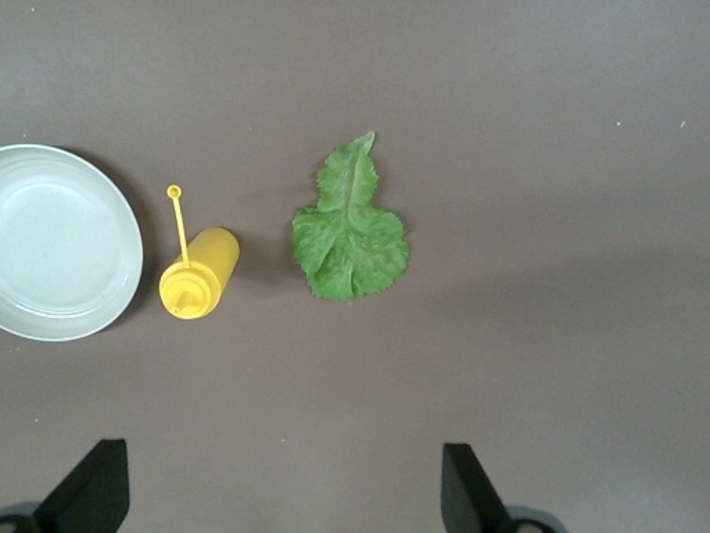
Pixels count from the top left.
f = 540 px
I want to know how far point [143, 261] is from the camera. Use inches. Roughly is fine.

The camera is 20 in from point [143, 261].

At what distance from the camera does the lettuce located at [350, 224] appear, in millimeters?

About 527 mm from the camera.

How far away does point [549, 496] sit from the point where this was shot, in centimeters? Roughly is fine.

Somewhere near 65 cm.

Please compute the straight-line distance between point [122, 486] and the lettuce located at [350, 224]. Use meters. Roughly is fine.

Around 0.40 m, point to point.

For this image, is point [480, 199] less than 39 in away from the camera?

yes

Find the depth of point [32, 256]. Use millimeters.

Maybe 529 mm.

